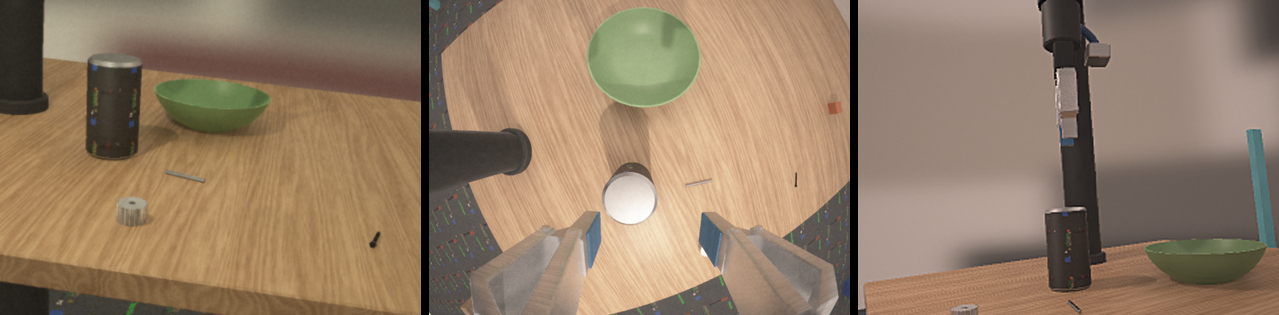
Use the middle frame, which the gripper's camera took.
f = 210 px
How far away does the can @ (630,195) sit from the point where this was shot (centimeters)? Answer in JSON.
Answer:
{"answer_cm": 23.3}
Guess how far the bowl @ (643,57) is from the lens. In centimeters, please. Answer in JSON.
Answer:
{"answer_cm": 33.5}
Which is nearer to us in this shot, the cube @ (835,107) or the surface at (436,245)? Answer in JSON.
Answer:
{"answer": "cube @ (835,107)"}
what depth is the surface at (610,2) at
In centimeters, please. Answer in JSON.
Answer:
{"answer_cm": 32.9}
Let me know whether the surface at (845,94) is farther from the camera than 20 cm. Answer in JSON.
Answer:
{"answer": true}
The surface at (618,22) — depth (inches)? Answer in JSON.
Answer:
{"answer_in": 11.8}
